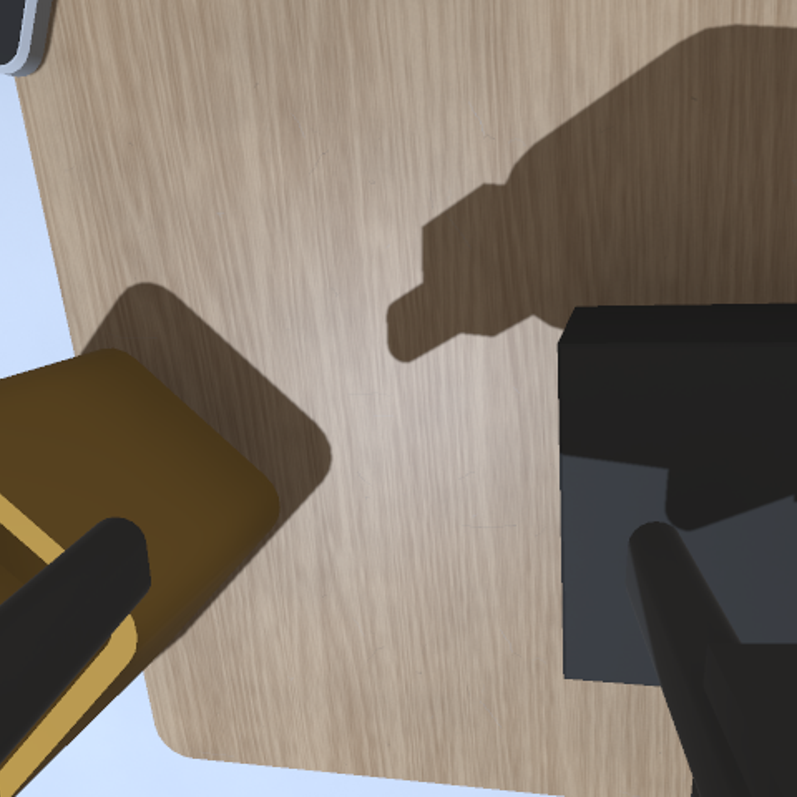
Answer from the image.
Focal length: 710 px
1. How far must the arm move sideways so the gripper is aligned with the bin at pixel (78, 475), in mm? Leave out the unit. Use signs: + is right.
-84
2. How far must the arm move sideways so the gripper is aligned with the spot at pixel (130, 163), in mm? Leave out the unit. Use signs: + is right.
-85
3. How far must the arm move sideways so the gripper is aligned with the spot at pixel (102, 50), in mm? Leave out the unit. Positive means right.
-89
4. So how far away from us is the bin in this picture, in mm? Leave out the unit.
178
5. how far forward along the gripper's axis is the spot at pixel (130, 163) relative to the finger tips
In mm, please. Leave out the unit.
99
